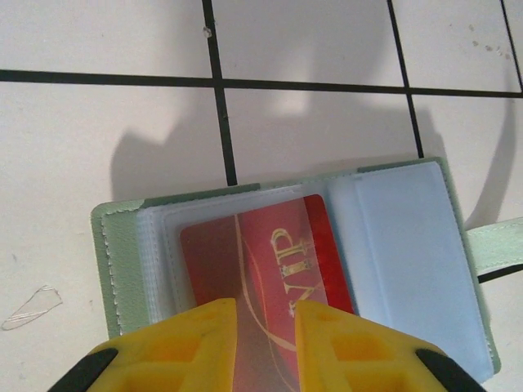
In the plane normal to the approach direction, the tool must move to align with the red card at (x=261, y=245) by 0 cm to the left and 1 cm up.
